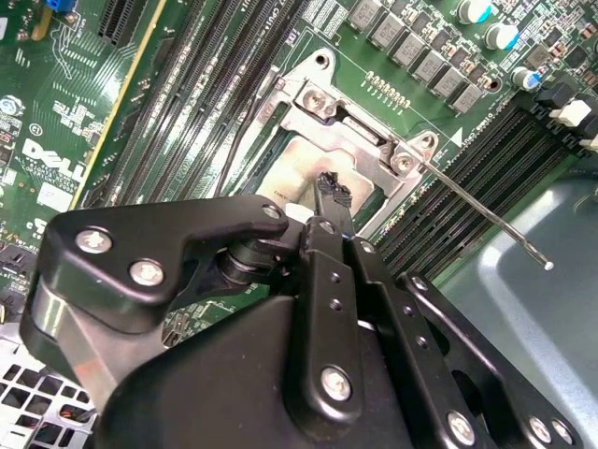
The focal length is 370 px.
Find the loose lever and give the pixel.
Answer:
(491, 216)

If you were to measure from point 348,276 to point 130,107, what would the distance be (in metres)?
0.094

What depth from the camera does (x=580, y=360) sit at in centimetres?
12.9

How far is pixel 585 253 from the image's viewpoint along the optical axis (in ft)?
0.484

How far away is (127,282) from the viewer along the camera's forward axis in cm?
6.5

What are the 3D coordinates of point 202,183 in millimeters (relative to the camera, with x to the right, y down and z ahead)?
(-42, -17, 164)

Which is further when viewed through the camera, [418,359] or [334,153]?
[334,153]

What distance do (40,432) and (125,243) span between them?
0.219 meters

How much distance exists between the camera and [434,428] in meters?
0.064

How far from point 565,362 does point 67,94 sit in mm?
214

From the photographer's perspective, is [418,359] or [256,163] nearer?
[418,359]

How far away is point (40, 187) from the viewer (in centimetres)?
16.4

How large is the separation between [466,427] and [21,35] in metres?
0.161

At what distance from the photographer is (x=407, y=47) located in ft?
0.432

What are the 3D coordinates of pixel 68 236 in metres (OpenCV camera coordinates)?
(-0.042, 0.002, 0.067)

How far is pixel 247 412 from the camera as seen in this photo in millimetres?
58

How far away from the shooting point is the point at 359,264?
115 mm

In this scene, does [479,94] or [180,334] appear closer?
[479,94]
